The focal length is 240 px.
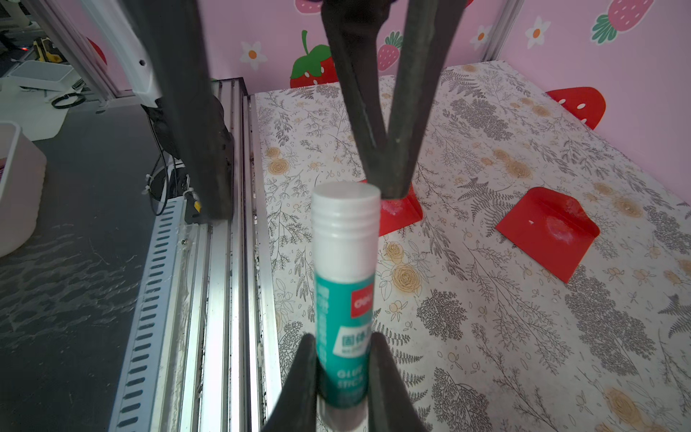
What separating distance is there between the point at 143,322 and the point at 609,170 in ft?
2.52

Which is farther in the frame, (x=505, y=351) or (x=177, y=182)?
(x=177, y=182)

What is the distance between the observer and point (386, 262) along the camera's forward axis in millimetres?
332

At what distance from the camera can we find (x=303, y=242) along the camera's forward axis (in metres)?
0.35

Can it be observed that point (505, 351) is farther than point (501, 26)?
No

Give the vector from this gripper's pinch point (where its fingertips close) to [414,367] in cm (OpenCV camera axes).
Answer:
(7.8, 10.6, 16.7)

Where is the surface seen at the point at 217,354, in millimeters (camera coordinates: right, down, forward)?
(-139, 150, 275)

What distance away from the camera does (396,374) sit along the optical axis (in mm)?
73

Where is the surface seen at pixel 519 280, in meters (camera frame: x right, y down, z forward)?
(0.240, 0.086, 0.325)

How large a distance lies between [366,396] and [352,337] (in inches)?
1.03

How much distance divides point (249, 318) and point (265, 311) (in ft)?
0.06

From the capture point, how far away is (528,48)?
61.4cm

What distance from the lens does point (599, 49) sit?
481 mm

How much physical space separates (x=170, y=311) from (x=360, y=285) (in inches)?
12.74

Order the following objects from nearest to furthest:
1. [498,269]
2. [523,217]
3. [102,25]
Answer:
[102,25] < [498,269] < [523,217]

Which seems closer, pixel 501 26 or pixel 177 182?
pixel 177 182

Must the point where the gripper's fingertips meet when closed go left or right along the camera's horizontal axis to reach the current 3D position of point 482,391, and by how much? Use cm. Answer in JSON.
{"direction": "right", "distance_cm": 14.8}

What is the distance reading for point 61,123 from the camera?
0.48 metres

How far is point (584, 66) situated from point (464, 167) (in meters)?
0.36

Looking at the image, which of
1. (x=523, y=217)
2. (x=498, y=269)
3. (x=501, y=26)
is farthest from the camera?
(x=501, y=26)

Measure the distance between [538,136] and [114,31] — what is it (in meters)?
0.69

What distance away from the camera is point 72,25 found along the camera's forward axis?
444 mm

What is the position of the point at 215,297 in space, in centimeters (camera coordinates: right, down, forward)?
(-16.0, 10.1, 31.0)

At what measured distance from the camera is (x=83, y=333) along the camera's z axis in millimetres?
279

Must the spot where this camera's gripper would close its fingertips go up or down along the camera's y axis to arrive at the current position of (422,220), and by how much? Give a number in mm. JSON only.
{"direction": "up", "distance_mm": 40}

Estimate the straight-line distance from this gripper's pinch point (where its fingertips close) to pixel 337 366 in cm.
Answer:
2.1

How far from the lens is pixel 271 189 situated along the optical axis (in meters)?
0.41
